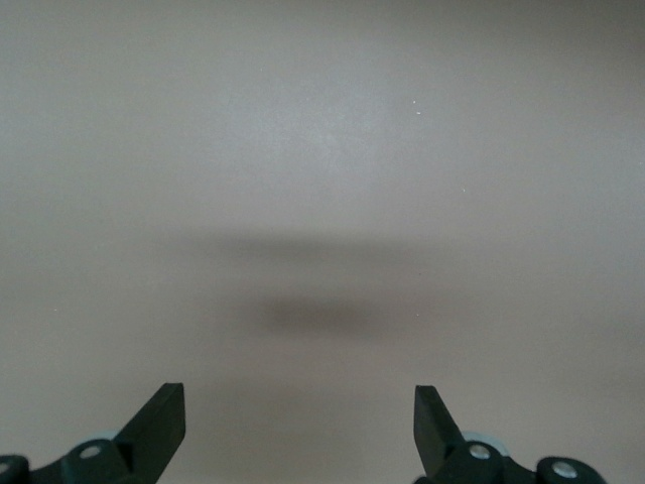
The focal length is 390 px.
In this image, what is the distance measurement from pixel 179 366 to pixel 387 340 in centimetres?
25.9

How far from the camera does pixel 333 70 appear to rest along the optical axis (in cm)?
42.9

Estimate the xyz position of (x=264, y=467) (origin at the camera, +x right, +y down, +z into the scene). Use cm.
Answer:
(-7.9, 28.5, 50.4)

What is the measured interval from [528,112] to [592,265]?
0.199 meters

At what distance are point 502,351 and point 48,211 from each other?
0.567 meters

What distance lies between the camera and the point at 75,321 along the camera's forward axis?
1.540ft

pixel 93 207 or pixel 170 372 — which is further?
pixel 170 372

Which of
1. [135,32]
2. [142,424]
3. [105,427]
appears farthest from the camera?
[105,427]

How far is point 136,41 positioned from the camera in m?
0.421

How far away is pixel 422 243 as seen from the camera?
46.0 centimetres

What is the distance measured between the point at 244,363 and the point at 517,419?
35.4 centimetres

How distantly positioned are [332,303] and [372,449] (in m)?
0.203

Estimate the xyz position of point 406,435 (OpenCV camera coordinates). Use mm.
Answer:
(112, 259, 537)

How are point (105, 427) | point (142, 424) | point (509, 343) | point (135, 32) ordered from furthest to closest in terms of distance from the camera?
point (105, 427), point (509, 343), point (135, 32), point (142, 424)

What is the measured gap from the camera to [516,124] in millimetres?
439

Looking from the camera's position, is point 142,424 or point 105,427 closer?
point 142,424

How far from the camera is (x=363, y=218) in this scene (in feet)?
1.492

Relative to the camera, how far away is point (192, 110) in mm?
433

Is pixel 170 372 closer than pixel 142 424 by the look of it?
No

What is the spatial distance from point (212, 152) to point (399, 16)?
25.4 centimetres

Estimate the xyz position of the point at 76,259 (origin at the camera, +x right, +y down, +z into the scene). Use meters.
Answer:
(-0.293, 0.014, 0.457)

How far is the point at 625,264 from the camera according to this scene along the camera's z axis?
18.40 inches

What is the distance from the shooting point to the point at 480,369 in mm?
487
